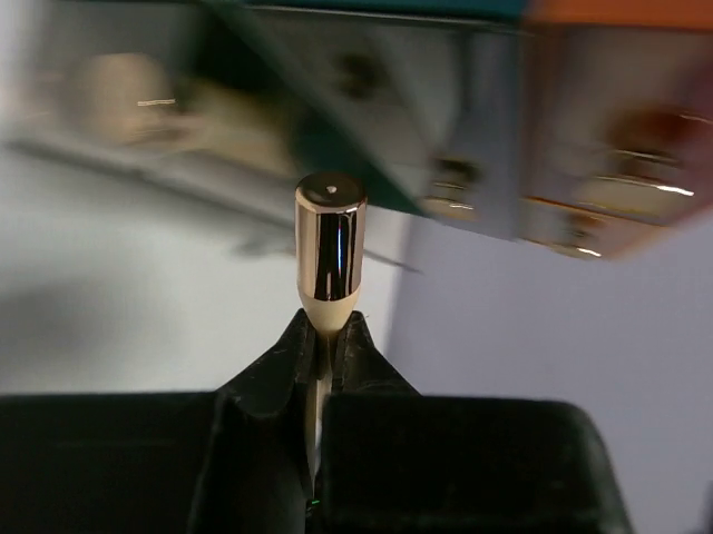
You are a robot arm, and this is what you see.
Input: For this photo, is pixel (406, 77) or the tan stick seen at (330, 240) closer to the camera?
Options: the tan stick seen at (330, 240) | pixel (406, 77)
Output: the tan stick seen at (330, 240)
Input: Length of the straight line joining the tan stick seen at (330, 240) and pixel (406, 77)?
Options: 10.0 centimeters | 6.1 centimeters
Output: 6.1 centimeters
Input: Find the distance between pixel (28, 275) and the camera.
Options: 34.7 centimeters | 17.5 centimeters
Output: 17.5 centimeters
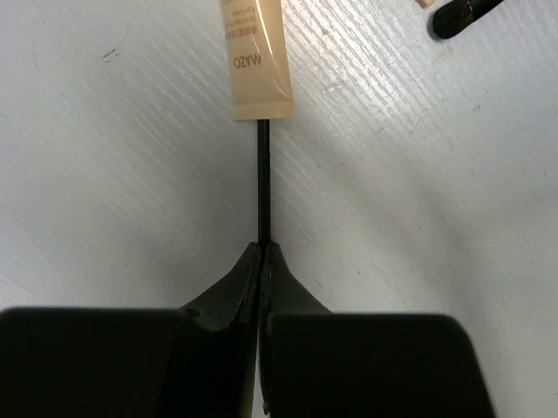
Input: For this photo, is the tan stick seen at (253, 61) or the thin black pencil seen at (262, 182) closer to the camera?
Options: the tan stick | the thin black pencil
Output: the tan stick
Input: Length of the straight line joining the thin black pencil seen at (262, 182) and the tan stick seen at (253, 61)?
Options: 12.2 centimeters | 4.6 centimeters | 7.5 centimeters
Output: 4.6 centimeters
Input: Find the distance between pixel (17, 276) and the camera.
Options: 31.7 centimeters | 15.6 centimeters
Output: 15.6 centimeters
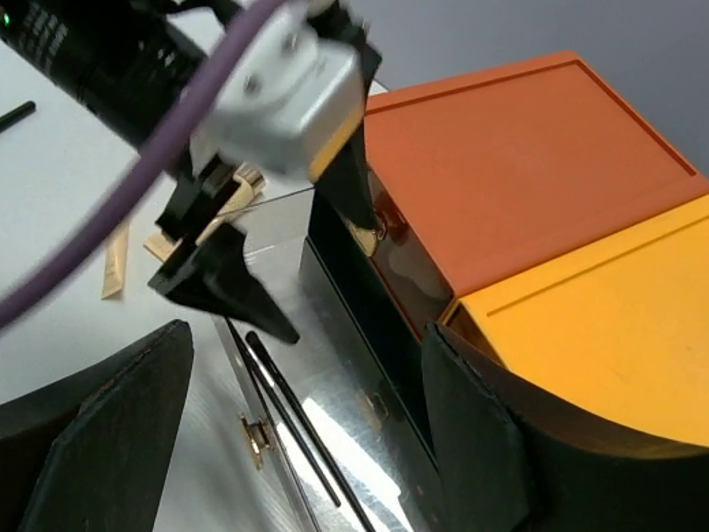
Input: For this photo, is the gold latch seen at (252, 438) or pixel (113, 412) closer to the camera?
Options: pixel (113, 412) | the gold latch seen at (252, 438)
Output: pixel (113, 412)
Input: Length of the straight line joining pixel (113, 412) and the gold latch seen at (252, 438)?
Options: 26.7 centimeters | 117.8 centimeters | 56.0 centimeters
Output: 26.7 centimeters
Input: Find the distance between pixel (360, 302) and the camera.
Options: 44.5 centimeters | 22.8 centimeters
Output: 44.5 centimeters
